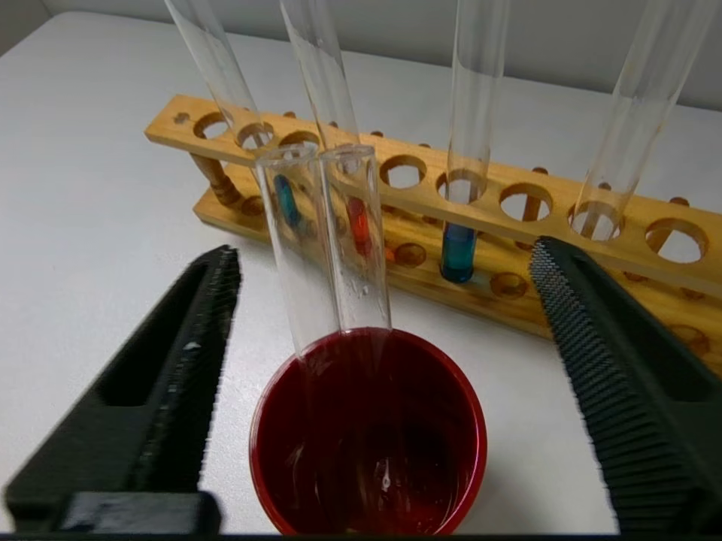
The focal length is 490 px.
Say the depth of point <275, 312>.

roughly 303 millimetres

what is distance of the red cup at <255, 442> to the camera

roughly 167 millimetres

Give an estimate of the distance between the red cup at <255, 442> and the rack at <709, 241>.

roughly 188 millimetres

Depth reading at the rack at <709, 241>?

roughly 193 millimetres

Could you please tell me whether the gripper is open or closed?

The gripper is open, with its two fingers spread apart.

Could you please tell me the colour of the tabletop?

White or light grey

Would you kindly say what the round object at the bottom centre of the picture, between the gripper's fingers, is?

A red cup

